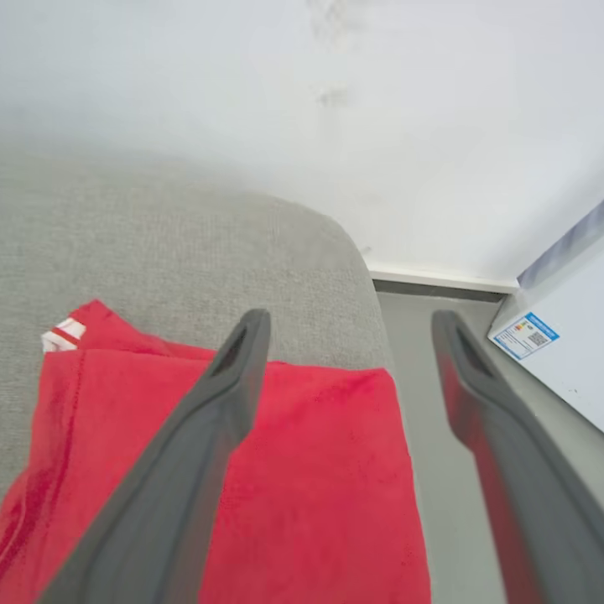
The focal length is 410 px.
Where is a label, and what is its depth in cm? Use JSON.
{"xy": [528, 336], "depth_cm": 70.8}
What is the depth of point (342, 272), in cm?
39.4
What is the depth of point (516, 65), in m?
0.461
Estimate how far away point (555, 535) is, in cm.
6.0
